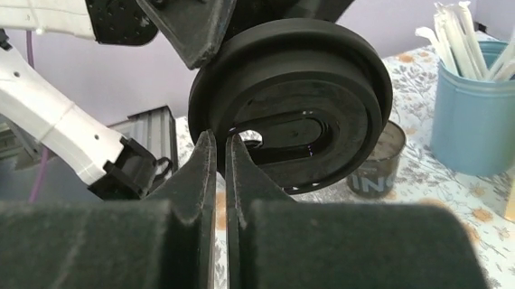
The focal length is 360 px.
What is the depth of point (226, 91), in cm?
13.3
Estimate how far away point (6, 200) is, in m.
0.672
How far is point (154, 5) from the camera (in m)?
0.176
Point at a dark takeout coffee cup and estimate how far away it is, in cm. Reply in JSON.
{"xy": [377, 163], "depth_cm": 43.5}
